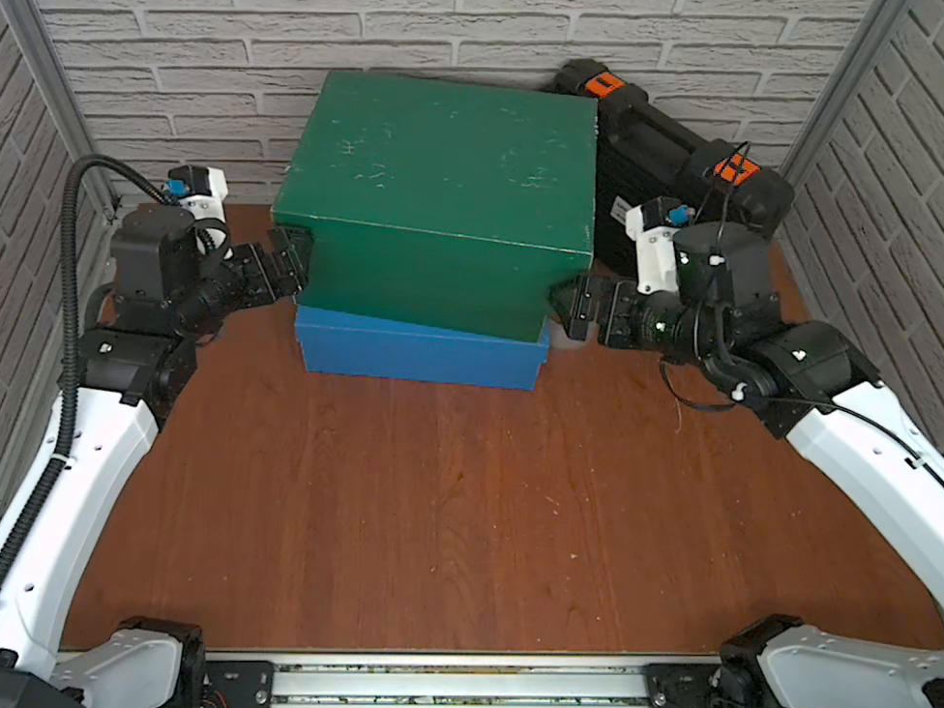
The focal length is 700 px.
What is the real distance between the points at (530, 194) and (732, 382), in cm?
30.3
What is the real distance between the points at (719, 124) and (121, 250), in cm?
98.2
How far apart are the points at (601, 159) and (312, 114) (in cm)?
34.0
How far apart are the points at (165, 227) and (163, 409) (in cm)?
14.3
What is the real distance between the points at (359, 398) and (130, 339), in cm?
49.2
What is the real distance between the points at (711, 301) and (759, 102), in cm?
70.2
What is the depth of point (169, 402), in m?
0.548
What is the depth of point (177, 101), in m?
1.120
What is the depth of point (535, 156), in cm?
78.8
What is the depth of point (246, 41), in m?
1.039
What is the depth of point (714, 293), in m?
0.561
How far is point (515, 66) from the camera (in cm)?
107.1
